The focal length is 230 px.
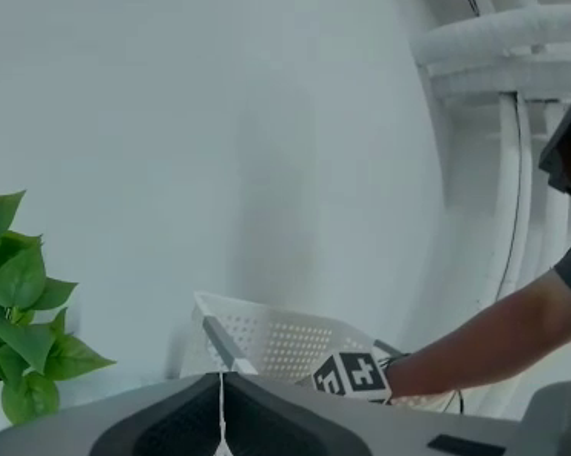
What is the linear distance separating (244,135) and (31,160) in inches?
14.36

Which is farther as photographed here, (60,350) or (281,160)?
(281,160)

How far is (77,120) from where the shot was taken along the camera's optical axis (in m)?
0.250

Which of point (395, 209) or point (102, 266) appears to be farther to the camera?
point (395, 209)

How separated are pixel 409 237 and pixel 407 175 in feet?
0.733

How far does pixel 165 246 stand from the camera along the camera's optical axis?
353mm

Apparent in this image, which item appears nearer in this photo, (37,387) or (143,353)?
(37,387)

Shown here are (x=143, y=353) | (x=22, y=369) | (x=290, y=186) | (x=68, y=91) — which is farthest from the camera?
(x=290, y=186)

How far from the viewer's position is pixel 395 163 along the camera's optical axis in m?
0.759

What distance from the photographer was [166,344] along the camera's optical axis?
14.27 inches

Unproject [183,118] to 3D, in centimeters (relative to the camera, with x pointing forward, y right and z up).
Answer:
(35.4, -16.2, 19.1)

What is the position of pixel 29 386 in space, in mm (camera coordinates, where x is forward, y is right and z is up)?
(103, -239, -151)

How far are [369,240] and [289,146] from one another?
0.380 m

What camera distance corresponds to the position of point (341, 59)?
57.5cm

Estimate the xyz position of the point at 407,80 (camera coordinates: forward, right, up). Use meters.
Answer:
(0.803, 0.472, 0.544)

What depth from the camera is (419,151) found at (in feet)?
2.870

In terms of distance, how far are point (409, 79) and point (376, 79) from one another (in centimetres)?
25.3

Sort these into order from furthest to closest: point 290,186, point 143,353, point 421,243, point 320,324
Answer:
point 421,243 > point 290,186 > point 320,324 > point 143,353

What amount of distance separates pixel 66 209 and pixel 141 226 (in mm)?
124

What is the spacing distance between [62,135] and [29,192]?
101 mm

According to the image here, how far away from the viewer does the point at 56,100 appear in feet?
0.736

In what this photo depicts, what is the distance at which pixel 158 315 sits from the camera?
1.156 ft

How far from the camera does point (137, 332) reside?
32.8 cm
